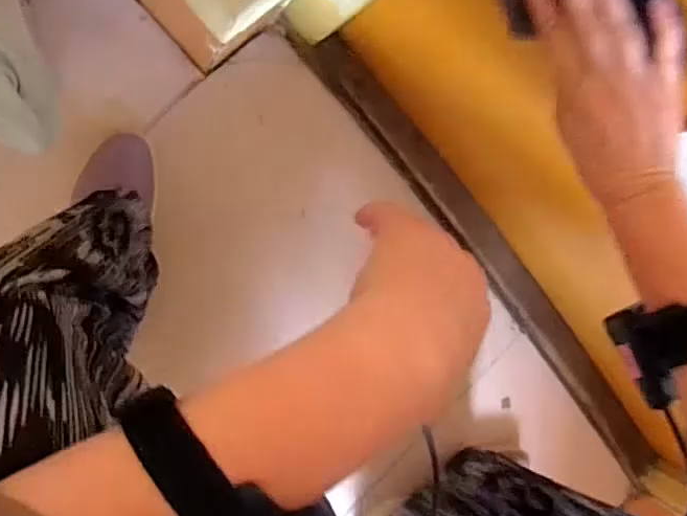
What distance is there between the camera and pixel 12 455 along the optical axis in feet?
0.69

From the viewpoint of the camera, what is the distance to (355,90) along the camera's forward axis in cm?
71.3

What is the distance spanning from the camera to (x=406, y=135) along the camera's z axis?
72.8 centimetres

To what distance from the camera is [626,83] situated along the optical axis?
1.084ft

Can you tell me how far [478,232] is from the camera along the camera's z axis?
75.4 centimetres

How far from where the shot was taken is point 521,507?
2.111 feet
